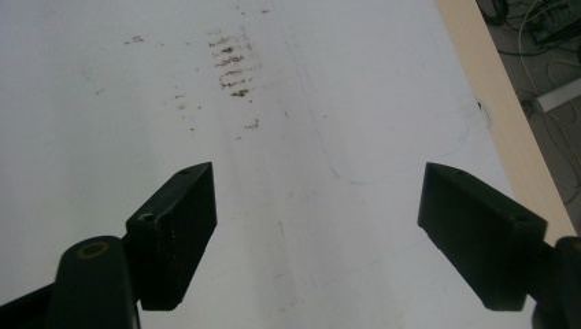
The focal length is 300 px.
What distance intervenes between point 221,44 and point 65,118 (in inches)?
5.83

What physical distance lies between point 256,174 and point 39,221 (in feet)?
0.559

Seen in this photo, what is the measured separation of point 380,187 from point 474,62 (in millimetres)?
236

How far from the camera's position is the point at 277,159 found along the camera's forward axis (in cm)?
27.7

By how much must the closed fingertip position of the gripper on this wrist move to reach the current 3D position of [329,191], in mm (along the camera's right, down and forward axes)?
(29, 19, 171)

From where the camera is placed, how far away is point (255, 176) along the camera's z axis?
269mm

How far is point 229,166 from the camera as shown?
26.6cm

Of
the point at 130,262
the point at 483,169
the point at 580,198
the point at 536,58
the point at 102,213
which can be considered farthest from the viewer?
the point at 536,58

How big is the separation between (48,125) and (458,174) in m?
0.289

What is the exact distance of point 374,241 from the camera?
28.4 centimetres

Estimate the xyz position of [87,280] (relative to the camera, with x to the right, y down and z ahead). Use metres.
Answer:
(-0.037, 0.021, 0.054)

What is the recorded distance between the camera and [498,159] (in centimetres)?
33.9

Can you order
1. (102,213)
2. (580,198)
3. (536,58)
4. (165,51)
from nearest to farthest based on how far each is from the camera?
(102,213), (165,51), (580,198), (536,58)

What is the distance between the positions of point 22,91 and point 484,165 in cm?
44.8

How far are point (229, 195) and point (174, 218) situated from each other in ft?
0.632

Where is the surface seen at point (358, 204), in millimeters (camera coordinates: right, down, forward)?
(66, 39, 287)

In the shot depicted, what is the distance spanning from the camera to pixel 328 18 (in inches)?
12.63

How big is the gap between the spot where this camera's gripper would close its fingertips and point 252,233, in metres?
0.162

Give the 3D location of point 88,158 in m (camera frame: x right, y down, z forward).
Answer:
(-0.164, -0.005, 0.240)

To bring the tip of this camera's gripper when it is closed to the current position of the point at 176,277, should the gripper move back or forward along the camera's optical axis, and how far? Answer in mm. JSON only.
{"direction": "back", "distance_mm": 42}

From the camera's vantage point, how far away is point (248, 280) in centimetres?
25.1

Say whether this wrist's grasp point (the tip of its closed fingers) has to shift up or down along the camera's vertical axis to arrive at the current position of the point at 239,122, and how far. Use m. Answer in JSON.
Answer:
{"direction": "up", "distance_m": 0.045}

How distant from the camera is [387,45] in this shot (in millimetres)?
332

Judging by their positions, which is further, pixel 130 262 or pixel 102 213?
pixel 102 213

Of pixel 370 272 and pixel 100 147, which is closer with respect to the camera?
pixel 100 147

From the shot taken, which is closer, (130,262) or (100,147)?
(130,262)

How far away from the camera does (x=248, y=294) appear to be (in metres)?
0.249
